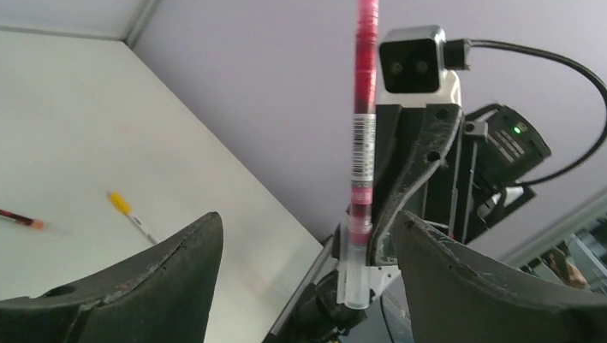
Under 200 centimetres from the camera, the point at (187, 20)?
yes
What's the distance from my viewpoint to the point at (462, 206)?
23.3 centimetres
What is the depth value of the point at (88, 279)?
8.3 centimetres
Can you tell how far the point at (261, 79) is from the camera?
88.4 centimetres
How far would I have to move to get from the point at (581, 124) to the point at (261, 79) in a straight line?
68.1 centimetres
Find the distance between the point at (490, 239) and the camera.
80.3 centimetres
